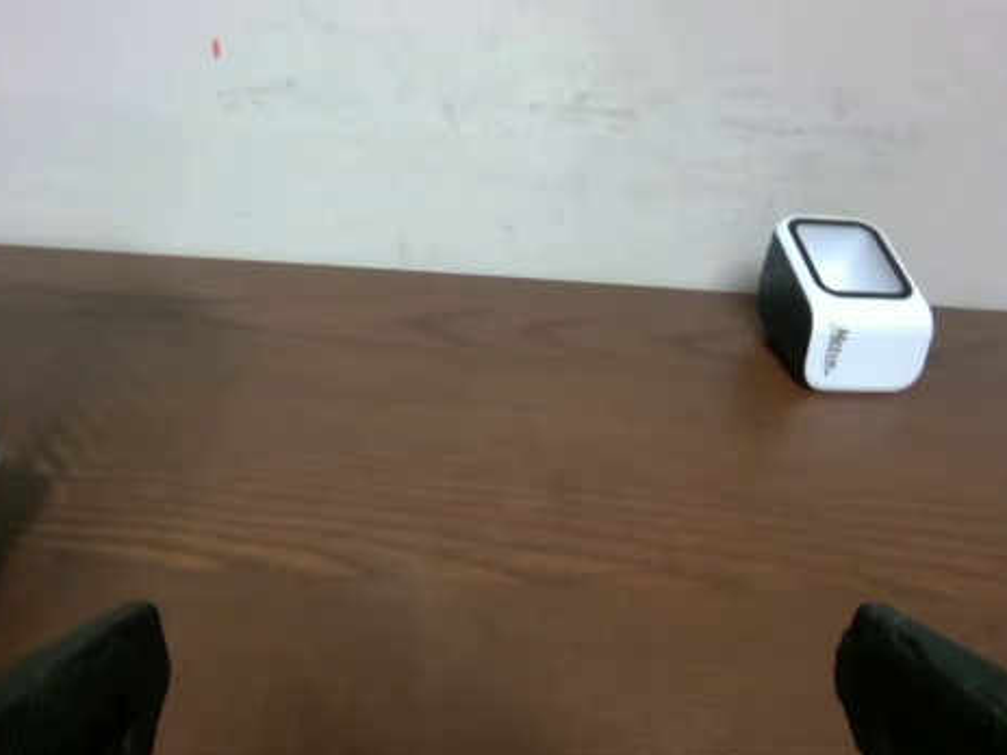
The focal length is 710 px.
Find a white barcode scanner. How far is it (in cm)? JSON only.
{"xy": [845, 306], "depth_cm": 45.8}
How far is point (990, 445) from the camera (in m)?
0.447
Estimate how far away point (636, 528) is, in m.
0.357
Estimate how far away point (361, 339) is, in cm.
49.9
